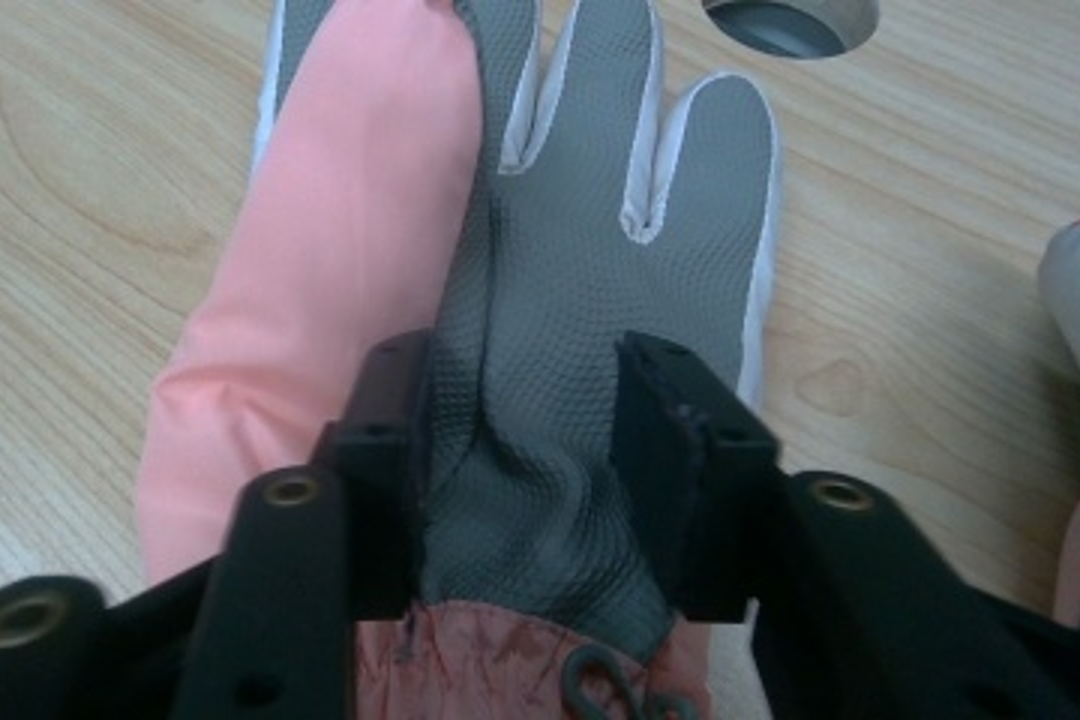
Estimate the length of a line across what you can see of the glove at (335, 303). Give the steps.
Physical size ≈ 3.2 cm
Endpoints: (221, 266), (415, 329)
Size in pixels = √((415 - 221)² + (329 - 266)²) = 204 px
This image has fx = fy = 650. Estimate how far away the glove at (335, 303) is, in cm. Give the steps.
Distance = focal length · physical size / size in pixels = 650 · 3.2 / 204 = 10.2 cm
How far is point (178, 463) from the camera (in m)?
0.087
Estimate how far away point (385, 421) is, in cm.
7.6
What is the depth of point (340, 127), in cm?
10.6
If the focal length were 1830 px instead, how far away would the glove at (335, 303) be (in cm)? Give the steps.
Distance = focal length · physical size / size in pixels = 1830 · 3.2 / 204 = 28.7 cm
